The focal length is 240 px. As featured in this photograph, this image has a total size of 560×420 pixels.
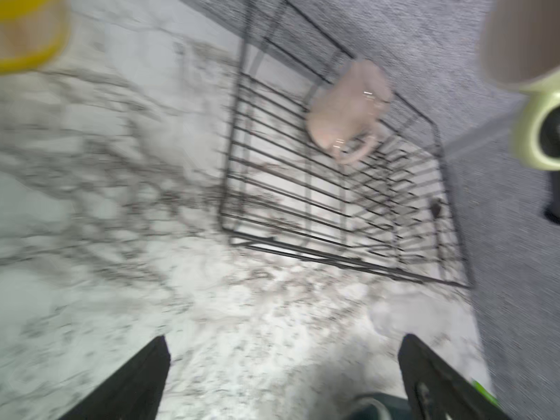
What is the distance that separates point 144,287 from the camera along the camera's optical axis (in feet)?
0.772

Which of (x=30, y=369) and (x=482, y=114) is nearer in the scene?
(x=30, y=369)

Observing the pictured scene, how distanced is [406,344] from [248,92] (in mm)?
392

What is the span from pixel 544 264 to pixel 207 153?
2.609ft

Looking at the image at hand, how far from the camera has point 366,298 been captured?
403mm

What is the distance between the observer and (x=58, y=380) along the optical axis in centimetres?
18.6

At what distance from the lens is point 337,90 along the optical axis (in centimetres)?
35.3

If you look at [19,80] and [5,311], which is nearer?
[5,311]

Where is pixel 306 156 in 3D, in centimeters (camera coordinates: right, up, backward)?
(4.8, 8.8, -41.7)

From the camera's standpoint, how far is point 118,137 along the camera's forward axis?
26.3cm

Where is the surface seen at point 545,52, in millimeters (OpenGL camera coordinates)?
(138, 77, -123)

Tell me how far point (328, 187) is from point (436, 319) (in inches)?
14.47

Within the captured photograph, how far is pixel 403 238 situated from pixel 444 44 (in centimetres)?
39.1

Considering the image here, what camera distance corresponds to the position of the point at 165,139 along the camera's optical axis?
29.1cm

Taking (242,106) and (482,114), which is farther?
(482,114)

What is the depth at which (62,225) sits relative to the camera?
0.215 m

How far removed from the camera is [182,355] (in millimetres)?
236

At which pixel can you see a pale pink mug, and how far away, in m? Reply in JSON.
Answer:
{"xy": [347, 109], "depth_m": 0.352}
